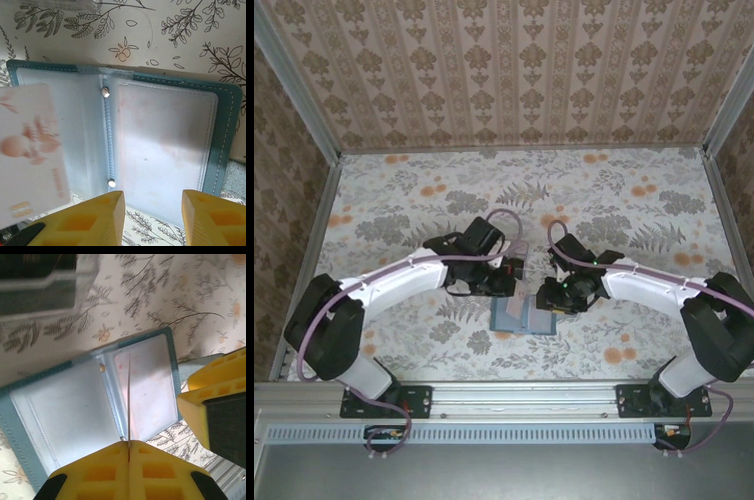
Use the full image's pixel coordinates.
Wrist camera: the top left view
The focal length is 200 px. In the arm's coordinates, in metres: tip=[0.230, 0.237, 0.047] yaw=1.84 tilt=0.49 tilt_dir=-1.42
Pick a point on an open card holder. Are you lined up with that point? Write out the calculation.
Open card holder: pixel (165, 148)
Going straight down, the gripper lands at: (175, 167)
Error right in the image ≈ -0.006 m
Error up in the image ≈ 0.011 m
Image right, in the arm's axes = (cos(yaw), sin(yaw)) = (cos(1.84), sin(1.84)) = (-0.266, 0.964)
Image up, in the arm's axes = (-sin(yaw), cos(yaw)) = (-0.964, -0.266)
Move = error right * image right + error up * image up = -0.006 * (-0.266, 0.964) + 0.011 * (-0.964, -0.266) = (-0.009, -0.009) m
New position = tip + move = (0.230, 0.237) + (-0.009, -0.009) = (0.221, 0.228) m
Length of the move = sqrt((-0.009)^2 + (-0.009)^2) = 0.013 m
Lined up (within 0.02 m)? 0.013 < 0.02, so yes
